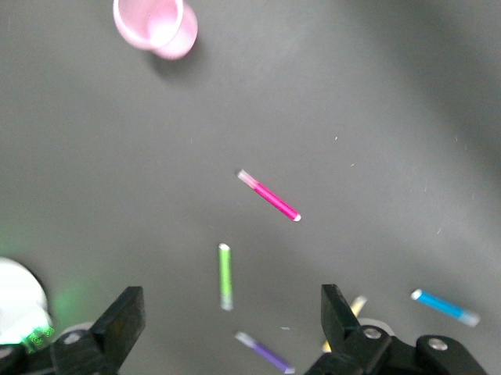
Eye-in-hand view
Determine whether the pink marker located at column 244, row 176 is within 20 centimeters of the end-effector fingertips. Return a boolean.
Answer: false
